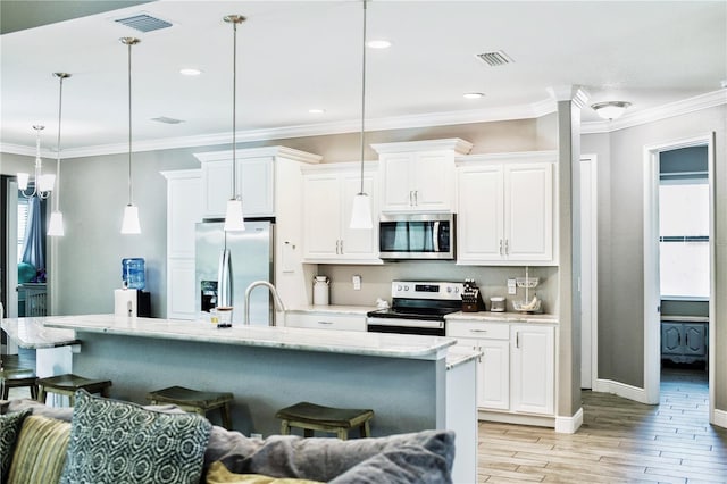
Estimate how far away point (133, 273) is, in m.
7.816
